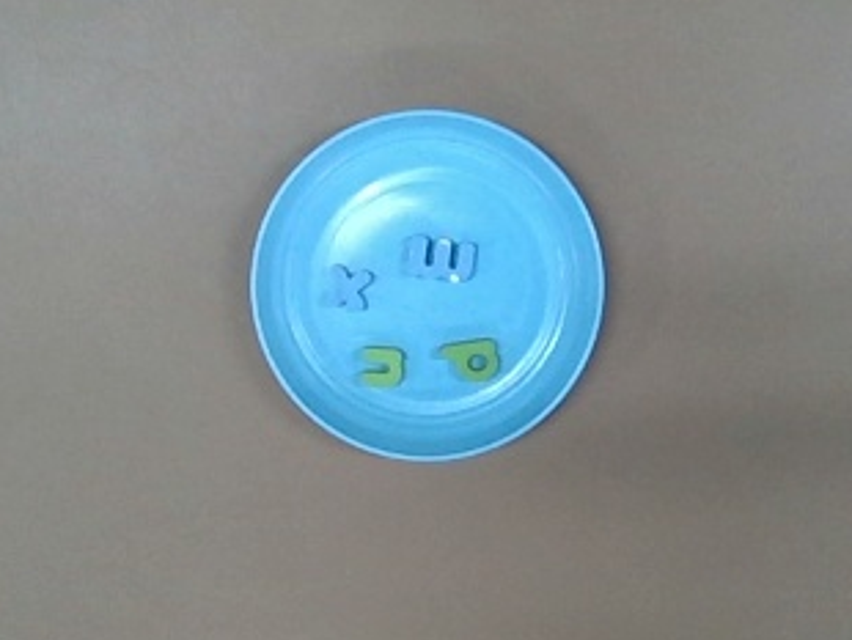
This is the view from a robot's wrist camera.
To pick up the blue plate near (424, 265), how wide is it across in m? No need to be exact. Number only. 0.20
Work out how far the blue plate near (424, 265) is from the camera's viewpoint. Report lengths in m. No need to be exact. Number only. 0.62
